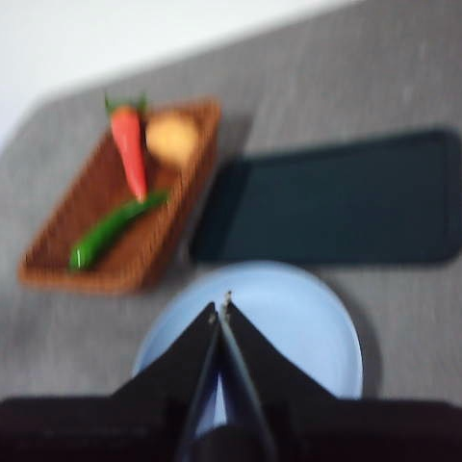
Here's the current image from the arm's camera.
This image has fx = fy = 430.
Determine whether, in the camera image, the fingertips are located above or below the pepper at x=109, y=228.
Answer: Below
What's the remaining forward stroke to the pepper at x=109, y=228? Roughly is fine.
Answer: 38 cm
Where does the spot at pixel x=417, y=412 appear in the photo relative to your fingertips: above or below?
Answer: Below
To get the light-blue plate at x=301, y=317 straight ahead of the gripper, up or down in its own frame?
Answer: Down
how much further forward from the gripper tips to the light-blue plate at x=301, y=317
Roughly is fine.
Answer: 22 cm
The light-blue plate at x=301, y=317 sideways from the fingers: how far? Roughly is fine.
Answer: Right 7 cm
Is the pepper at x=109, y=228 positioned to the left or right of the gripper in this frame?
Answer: Left
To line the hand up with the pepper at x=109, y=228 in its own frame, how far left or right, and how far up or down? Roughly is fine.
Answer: Left 13 cm, down 11 cm
